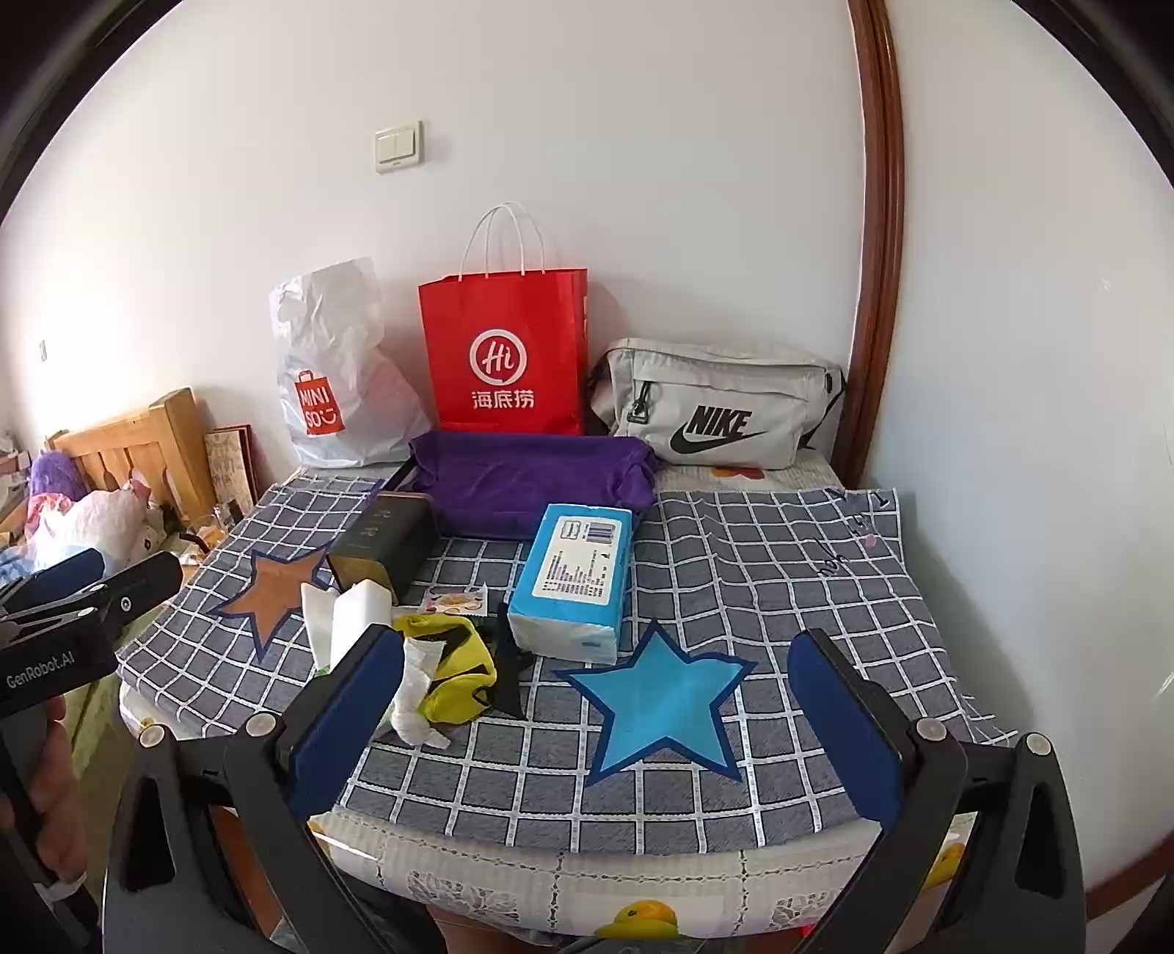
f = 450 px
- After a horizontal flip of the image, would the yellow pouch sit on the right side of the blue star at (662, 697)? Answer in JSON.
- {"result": "yes"}
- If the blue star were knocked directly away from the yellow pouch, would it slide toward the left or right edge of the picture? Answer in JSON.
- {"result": "right"}
